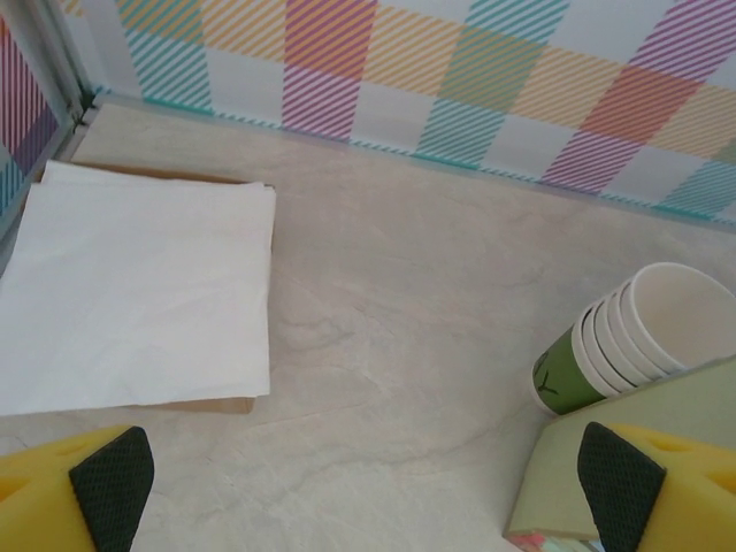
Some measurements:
[INFO] point (47, 366) distance to camera: 316 mm
[INFO] far object point (662, 165) vs point (239, 258): point (662, 165)
[INFO] point (320, 382) range from camera: 411 mm
[INFO] point-to-point distance point (662, 165)–point (239, 258): 532 mm
[INFO] depth to point (683, 35): 429 mm
[INFO] measured depth of point (292, 349): 422 mm
